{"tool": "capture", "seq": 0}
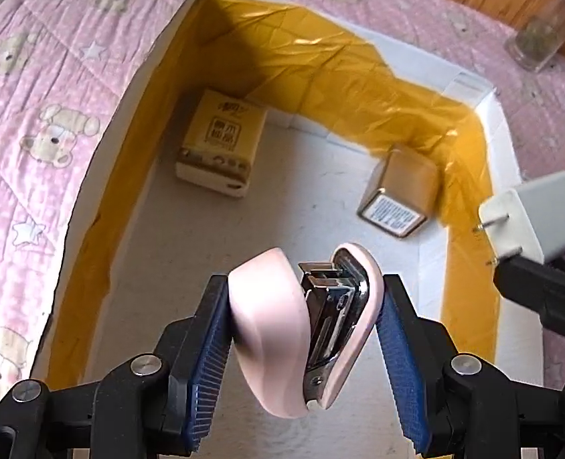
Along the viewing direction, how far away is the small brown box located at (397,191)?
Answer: ~290 millimetres.
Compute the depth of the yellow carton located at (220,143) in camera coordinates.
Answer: ~288 millimetres.
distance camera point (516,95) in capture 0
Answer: ~450 millimetres.
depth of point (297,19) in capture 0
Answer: ~243 millimetres.
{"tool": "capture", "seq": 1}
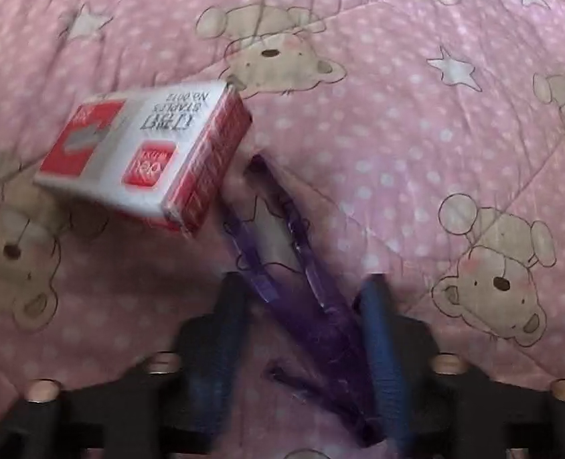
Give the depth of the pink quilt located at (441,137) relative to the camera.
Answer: ~160 millimetres.
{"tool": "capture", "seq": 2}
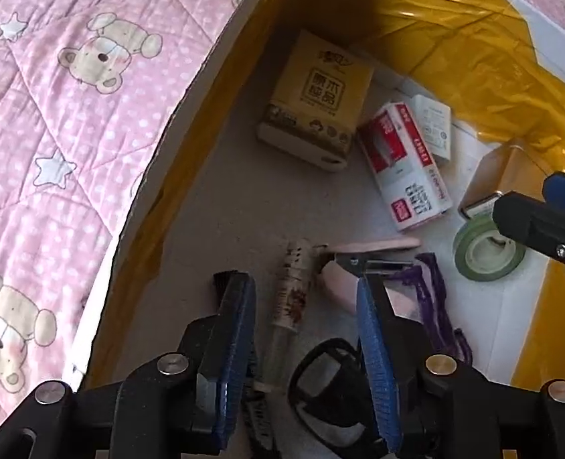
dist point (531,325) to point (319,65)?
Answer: ~210 millimetres.
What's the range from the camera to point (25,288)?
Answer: ~195 millimetres.
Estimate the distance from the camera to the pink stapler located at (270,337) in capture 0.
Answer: ~103 millimetres.
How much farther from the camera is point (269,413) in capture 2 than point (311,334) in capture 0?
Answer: 95 millimetres.
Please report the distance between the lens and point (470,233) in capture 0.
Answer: ~263 millimetres.
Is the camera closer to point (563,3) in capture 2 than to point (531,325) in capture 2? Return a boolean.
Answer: False
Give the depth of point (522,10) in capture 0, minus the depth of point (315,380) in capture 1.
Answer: 380 millimetres.
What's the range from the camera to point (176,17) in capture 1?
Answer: ~163 millimetres.
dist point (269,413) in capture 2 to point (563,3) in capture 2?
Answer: ~534 millimetres.
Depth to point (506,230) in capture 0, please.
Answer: ~133 millimetres.
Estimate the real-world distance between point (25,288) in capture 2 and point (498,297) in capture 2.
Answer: ~295 millimetres.
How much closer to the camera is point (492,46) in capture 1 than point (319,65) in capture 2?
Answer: 37 millimetres.
